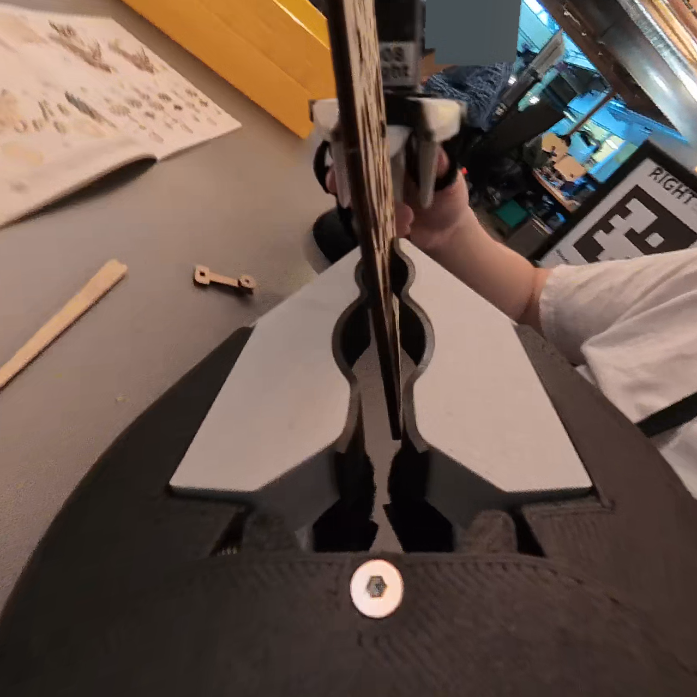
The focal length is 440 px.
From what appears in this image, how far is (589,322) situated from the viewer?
430mm

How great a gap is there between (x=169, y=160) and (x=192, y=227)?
0.070 meters

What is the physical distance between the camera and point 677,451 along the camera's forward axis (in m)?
0.304

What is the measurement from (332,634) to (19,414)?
163 millimetres

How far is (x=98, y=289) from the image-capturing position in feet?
0.704

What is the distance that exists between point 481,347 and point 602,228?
819 millimetres

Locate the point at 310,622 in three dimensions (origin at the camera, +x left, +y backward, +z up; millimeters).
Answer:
(3, -53, -29)

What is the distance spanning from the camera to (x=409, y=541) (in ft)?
0.794

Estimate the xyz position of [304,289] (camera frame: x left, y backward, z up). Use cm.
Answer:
(1.0, -10.8, 1.6)

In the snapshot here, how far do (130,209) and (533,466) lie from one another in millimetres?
267

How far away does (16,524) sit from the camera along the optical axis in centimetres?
15.5

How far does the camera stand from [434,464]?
7.2cm

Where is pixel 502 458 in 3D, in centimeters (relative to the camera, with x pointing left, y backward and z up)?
(-2.5, -6.9, -1.6)

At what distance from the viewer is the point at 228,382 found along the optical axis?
0.087 metres

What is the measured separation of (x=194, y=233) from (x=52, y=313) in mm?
108

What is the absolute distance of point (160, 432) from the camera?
0.079 m

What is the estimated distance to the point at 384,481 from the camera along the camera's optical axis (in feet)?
0.852
